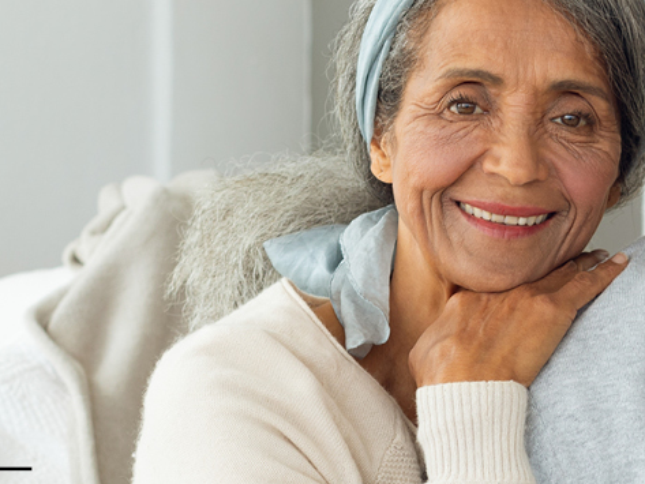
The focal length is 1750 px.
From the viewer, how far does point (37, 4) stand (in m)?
2.84

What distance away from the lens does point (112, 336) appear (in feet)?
6.03

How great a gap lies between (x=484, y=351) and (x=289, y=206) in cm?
34

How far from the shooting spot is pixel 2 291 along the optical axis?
2.14m

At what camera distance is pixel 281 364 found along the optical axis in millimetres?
1240

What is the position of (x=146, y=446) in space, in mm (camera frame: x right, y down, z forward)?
(-127, 147, 1255)

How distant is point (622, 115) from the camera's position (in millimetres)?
1331

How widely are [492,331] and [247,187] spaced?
41cm

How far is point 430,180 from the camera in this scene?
128cm

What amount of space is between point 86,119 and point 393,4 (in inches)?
65.9

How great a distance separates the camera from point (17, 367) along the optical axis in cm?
178

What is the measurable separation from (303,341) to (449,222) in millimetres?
140

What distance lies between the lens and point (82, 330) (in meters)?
1.83

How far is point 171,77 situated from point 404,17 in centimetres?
181

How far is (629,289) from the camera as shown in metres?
1.29

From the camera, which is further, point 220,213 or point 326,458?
point 220,213

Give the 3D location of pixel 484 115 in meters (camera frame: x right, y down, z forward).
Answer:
(0.12, -0.09, 1.28)

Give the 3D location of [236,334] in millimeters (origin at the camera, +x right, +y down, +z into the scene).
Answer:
(-62, 67, 1270)

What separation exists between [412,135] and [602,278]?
7.0 inches
